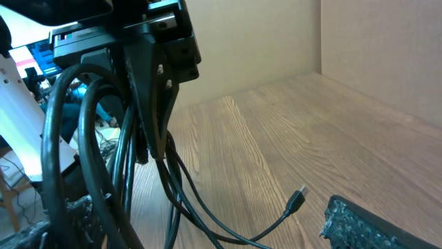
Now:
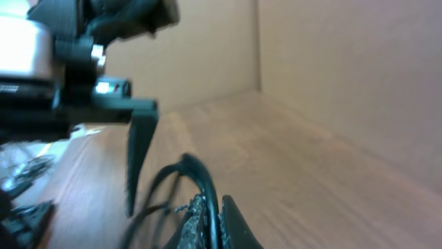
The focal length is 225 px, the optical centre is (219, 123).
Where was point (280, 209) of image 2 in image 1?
[347, 197]
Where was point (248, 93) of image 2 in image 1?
[306, 74]
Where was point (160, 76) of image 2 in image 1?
[214, 60]
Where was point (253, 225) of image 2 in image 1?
[316, 212]
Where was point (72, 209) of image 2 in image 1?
[139, 184]
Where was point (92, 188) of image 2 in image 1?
[155, 166]
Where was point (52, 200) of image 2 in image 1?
hidden
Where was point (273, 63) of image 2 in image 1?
[337, 39]
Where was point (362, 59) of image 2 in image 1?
out of view
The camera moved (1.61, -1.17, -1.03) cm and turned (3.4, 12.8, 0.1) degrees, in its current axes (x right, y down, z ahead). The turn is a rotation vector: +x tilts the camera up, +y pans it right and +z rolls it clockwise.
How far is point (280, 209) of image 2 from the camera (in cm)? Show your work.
Same point in image 1: (347, 197)
Lens distortion: small
With the camera's turn undone = (347, 197) rotated by (-3.4, -12.8, -0.1) degrees = (289, 204)
Parallax in x = 289 − 280 = 9 px, too small to triangulate
Depth by eye ≈ 43.1 cm
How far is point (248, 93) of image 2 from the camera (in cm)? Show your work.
Same point in image 1: (306, 74)
Lens distortion: small
With the camera's turn undone = (306, 74) rotated by (-3.4, -12.8, -0.1) degrees = (251, 90)
Parallax in x = 251 − 248 = 3 px, too small to triangulate
Depth by eye ≈ 103.8 cm
